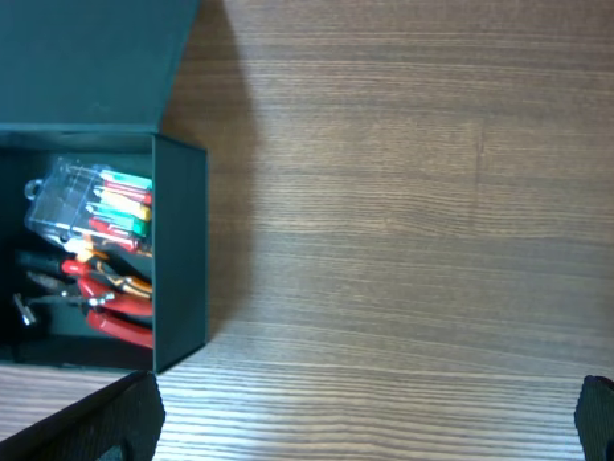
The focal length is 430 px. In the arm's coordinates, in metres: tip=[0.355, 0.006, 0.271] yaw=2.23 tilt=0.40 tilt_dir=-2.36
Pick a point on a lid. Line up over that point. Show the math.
Lid: pixel (64, 65)
Where the gripper would land: (389, 266)
Offset right in the image ~ -0.257 m
Offset up in the image ~ 0.161 m
Image right, in the arm's axes = (cos(yaw), sin(yaw)) = (cos(2.23), sin(2.23)) = (-0.612, 0.790)
Image up, in the arm's axes = (-sin(yaw), cos(yaw)) = (-0.790, -0.612)
Move = offset right * image right + offset up * image up = -0.257 * (-0.612, 0.790) + 0.161 * (-0.790, -0.612) = (0.030, -0.302) m
Goal = tip + move = (0.355, 0.006) + (0.030, -0.302) = (0.385, -0.296) m
Distance to move = sqrt(0.030**2 + (-0.302)**2) = 0.303 m
Lined up before moving (within 0.02 m)? 0.303 >= 0.02, so no
